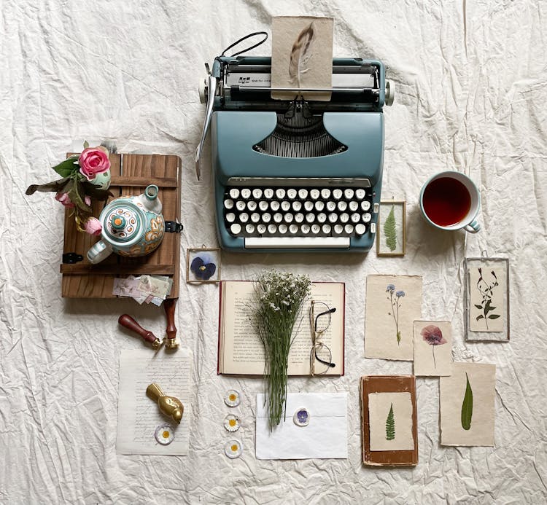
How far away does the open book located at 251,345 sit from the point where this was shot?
Roughly 48.3 inches.
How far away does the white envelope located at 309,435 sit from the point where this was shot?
Roughly 48.1 inches.
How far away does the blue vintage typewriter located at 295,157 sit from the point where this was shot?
Roughly 47.1 inches.
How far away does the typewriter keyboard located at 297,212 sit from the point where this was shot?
Roughly 47.4 inches.
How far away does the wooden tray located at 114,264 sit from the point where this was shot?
Roughly 47.1 inches.
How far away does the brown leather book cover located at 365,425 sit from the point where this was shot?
Roughly 48.0 inches.
